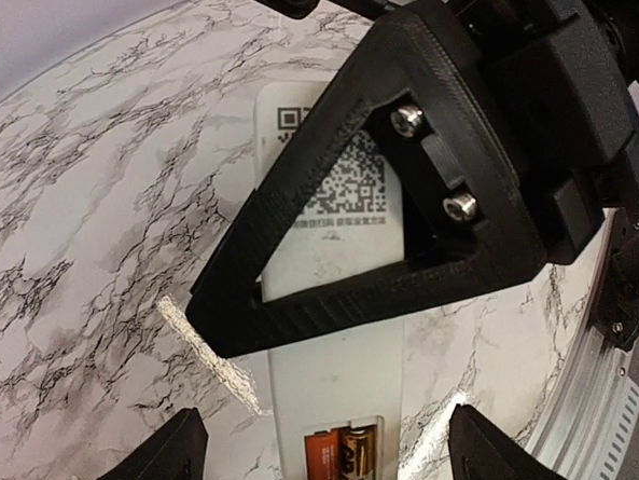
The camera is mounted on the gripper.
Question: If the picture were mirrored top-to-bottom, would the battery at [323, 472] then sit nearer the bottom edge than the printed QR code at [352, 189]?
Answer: no

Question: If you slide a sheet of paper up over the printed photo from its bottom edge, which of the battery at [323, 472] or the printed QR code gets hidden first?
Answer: the battery

